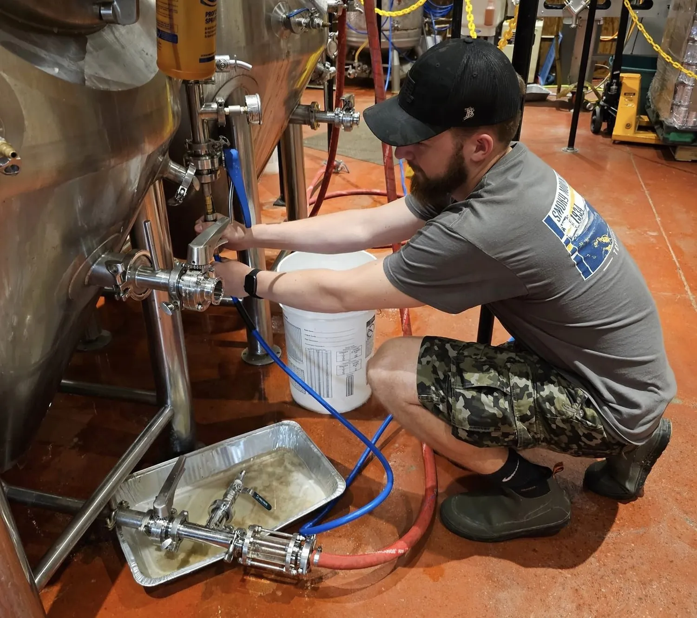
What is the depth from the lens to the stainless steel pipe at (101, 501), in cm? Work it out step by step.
Edges: (170, 405), (35, 584)
Actual size across the view ~ 38.0 cm
Size in pixels = sqrt((170 - 35)**2 + (584 - 405)**2) = 224 px
Focal length ~ 590 px
Depth = focal length * actual size / size in pixels = 590 * 38.0 / 224 = 100.1 cm
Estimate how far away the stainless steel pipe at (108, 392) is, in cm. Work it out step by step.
Edges: (59, 385), (156, 398)
Actual size across the view ~ 23.1 cm
Size in pixels = sqrt((156 - 59)**2 + (398 - 385)**2) = 98 px
Depth = focal length * actual size / size in pixels = 590 * 23.1 / 98 = 139.1 cm
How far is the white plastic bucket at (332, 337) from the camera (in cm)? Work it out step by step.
Edges: (324, 254), (326, 413)
Actual size across the view ~ 37.1 cm
Size in pixels = sqrt((326 - 324)**2 + (413 - 254)**2) = 159 px
Depth = focal length * actual size / size in pixels = 590 * 37.1 / 159 = 137.7 cm
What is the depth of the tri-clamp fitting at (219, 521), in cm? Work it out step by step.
Edges: (113, 511), (314, 540)
Actual size across the view ~ 34.7 cm
Size in pixels = sqrt((314 - 113)**2 + (540 - 511)**2) = 203 px
Depth = focal length * actual size / size in pixels = 590 * 34.7 / 203 = 100.9 cm
